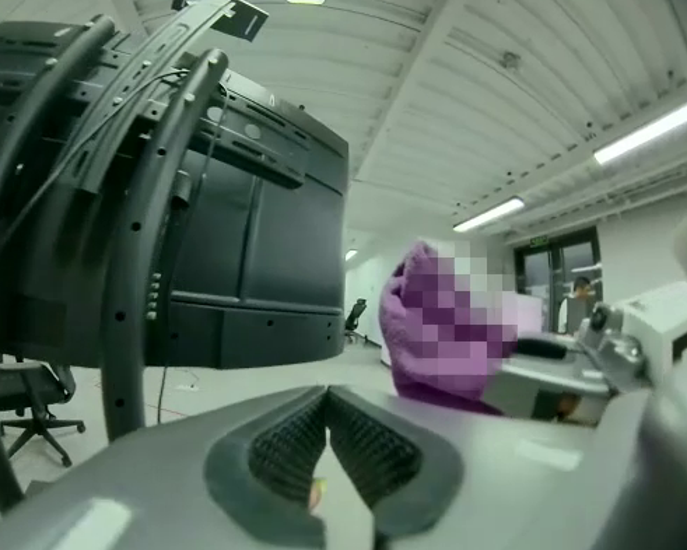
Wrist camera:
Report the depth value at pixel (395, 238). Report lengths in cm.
419.7 cm
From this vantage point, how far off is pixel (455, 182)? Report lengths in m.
2.699 m
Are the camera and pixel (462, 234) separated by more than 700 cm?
No
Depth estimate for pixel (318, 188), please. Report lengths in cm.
51.8 cm
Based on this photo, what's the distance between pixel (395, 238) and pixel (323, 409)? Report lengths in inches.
169.5 in
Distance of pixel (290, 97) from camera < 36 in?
No
